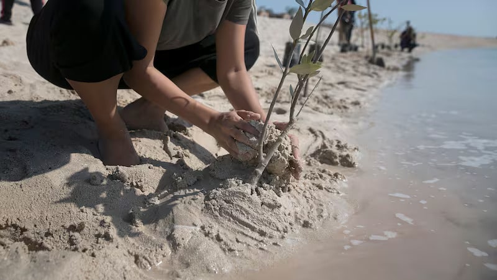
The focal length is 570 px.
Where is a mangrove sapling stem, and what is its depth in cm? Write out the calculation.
Position in the image: (278, 93)
Opposite edges: (258, 160), (311, 0)
Span in the image = sqrt((311 - 258)^2 + (160 - 0)^2) = 169 px
Real span: about 47.0 cm
Depth = focal length * real span / span in the image = 570 * 47.0 / 169 = 158.5 cm
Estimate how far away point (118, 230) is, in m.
1.500
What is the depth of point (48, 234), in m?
1.458
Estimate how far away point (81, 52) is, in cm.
162.1
